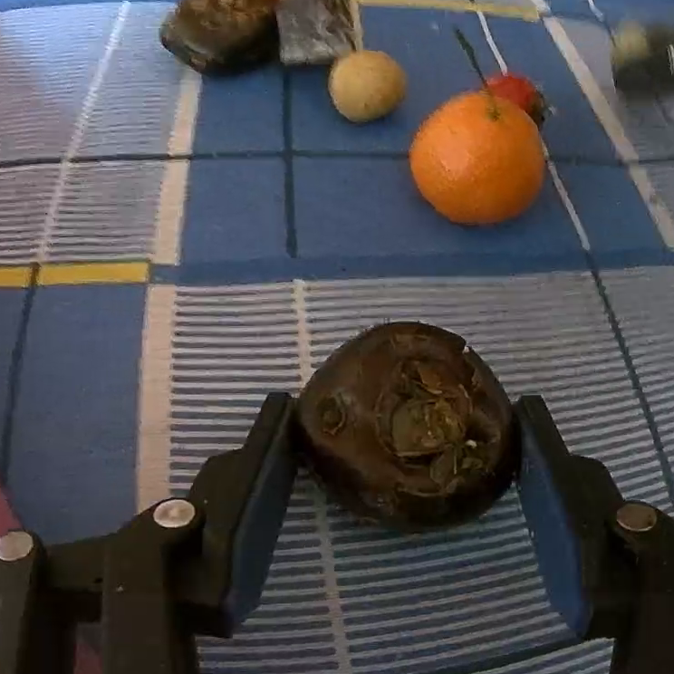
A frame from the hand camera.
Query: Let me check the distance from the blue checked cloth @ x=225, y=207 to the dark block @ x=320, y=26.
Result: 0.076 meters
Query: Give your best guess for how wide the dark brown round fruit @ x=410, y=433 is.
Result: 0.040 meters
Query: How far from the camera would you say the small tan fruit @ x=367, y=85 is?
Result: 0.185 meters
Query: From this photo, how wide is the small tan fruit @ x=367, y=85?
Result: 0.028 meters
Query: the blue checked cloth vs the dark brown round fruit @ x=410, y=433, which is further away
Result: the blue checked cloth
